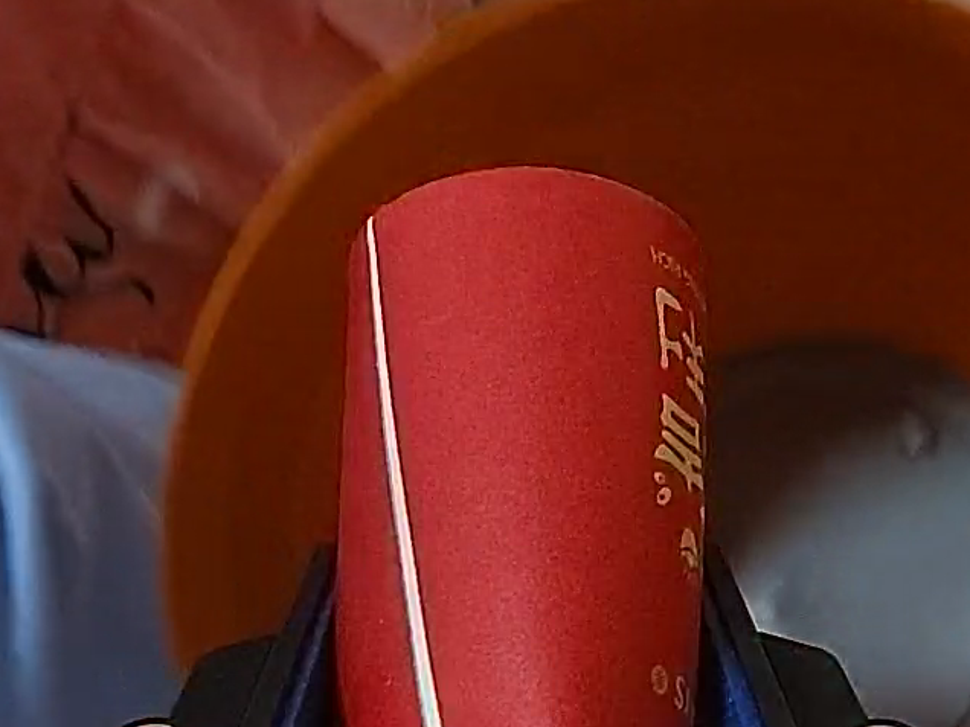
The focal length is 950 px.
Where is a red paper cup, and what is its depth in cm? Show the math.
Position in the image: (526, 412)
Edge pixels: (339, 510), (703, 510)
Span in pixels = 703 - 339 = 364 px
True span: about 4.3 cm
Depth = focal length * true span / span in pixels = 950 * 4.3 / 364 = 11.2 cm
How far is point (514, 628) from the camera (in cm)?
9.4
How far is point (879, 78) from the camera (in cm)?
21.7
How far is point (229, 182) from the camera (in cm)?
46.6
